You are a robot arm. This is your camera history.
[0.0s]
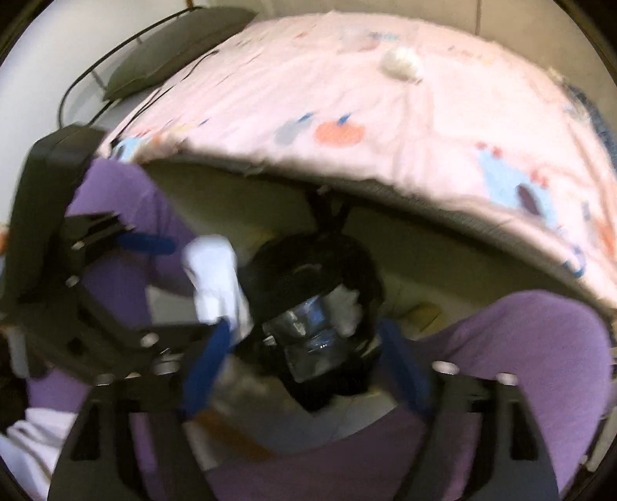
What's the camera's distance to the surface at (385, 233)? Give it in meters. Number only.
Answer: 0.574
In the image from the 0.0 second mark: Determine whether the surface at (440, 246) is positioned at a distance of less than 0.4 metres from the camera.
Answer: no
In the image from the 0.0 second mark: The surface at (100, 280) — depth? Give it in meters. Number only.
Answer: 0.150
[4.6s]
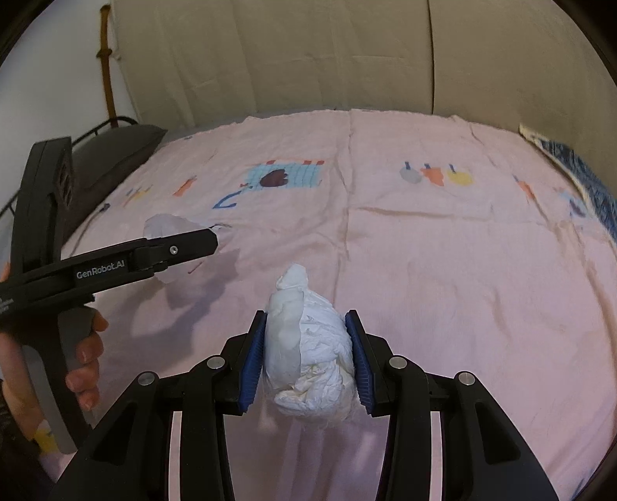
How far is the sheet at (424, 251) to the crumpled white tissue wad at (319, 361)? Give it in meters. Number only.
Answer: 0.162
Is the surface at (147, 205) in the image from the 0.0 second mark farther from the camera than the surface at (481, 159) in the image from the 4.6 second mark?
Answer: no
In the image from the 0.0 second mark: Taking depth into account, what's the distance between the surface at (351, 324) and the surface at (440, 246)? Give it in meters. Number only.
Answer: 0.305
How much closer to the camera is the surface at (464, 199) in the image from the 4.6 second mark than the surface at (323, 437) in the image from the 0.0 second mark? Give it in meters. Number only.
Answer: 0.162
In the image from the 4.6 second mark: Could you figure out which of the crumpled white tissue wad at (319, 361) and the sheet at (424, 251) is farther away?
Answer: sheet
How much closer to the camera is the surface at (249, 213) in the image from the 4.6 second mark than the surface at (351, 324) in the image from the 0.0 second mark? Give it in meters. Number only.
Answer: 0.168
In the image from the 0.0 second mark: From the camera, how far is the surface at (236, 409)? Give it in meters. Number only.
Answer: 0.467
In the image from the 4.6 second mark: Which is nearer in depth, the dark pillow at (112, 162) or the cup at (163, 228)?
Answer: cup
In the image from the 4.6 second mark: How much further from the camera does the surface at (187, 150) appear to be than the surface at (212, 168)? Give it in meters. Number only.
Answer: 0.142
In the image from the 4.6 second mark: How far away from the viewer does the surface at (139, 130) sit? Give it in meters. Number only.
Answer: 0.535
